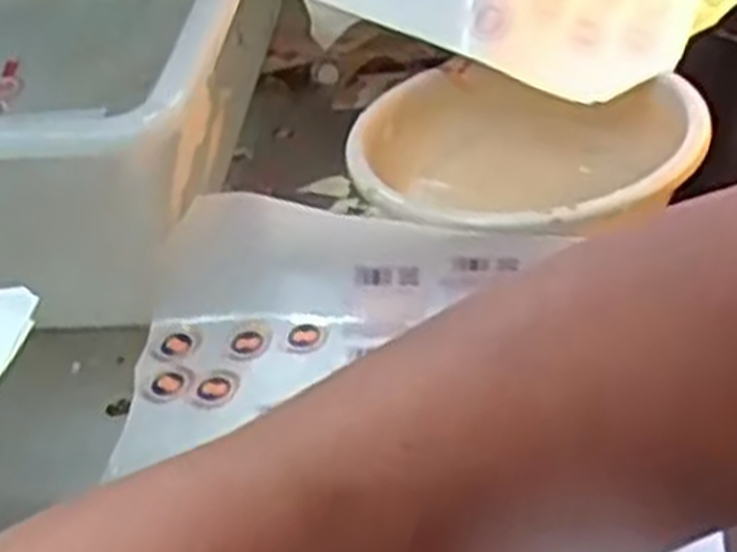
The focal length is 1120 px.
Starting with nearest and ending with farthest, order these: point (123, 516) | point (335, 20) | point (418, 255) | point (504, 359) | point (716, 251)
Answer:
point (123, 516) < point (504, 359) < point (716, 251) < point (418, 255) < point (335, 20)

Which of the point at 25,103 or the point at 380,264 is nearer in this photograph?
the point at 380,264

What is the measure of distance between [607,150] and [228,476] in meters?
0.476

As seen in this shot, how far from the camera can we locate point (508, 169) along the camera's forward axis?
653 millimetres

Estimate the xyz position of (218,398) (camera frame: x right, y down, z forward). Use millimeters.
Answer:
(-74, 60, 561)

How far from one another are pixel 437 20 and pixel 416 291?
0.167 meters

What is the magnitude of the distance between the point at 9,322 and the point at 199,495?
10.17 inches

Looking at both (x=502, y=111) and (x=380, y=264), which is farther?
(x=502, y=111)

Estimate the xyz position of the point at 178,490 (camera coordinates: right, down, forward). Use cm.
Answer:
(-3.3, 3.7, 19.7)

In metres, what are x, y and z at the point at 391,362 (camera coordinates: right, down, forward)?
(0.005, 0.018, 0.230)

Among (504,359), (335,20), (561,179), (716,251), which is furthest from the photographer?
(335,20)

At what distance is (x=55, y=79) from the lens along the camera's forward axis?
2.396 feet

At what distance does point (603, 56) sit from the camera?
0.654 meters

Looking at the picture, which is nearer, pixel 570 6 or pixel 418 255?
pixel 418 255

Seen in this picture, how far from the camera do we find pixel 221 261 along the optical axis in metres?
0.591

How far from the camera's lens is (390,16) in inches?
26.52

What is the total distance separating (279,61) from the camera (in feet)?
2.769

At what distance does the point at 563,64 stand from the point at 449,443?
1.543 ft

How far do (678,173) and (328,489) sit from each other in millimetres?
405

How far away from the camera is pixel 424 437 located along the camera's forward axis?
0.211m

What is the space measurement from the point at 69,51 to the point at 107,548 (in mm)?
617

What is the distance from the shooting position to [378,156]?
662 millimetres

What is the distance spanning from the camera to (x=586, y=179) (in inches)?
25.12
